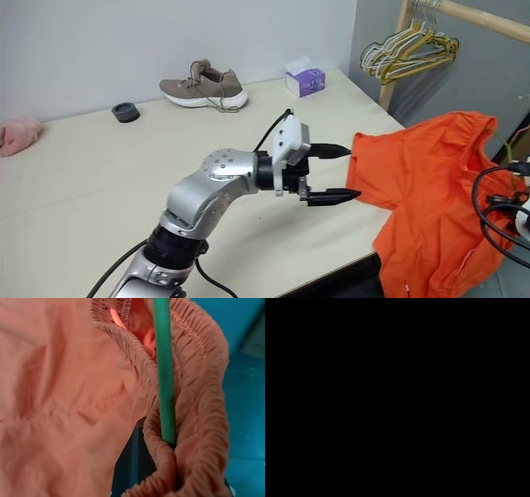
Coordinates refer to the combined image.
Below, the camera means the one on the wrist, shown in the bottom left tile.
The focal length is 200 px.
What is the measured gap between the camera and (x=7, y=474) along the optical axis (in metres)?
0.191

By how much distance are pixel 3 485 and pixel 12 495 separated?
1.4 cm

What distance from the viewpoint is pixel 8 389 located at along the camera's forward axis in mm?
211

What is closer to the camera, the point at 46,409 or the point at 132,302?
the point at 132,302

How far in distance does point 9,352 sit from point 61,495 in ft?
0.531

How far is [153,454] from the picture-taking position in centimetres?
6.5

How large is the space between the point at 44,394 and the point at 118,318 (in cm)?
12.4

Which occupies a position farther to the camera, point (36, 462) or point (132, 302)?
point (36, 462)

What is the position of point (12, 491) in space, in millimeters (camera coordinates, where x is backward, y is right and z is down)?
(-186, -113, 89)

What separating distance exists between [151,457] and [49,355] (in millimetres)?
183

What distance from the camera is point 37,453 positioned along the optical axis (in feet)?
0.632

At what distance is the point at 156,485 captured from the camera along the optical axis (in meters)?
0.064

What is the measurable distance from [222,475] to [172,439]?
19mm

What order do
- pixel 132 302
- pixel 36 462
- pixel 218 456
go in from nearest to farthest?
pixel 218 456
pixel 132 302
pixel 36 462

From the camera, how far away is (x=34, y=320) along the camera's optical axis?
0.225 m

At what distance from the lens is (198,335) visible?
0.263ft

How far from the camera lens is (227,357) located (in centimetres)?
7.1

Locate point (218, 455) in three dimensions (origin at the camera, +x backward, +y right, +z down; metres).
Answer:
(-0.062, 0.027, 0.018)

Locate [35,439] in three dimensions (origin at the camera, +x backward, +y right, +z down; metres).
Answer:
(-0.197, -0.096, 0.041)

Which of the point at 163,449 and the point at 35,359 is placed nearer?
the point at 163,449

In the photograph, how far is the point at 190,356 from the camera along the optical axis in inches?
3.07

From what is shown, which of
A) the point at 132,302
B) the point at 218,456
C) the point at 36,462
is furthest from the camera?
the point at 36,462
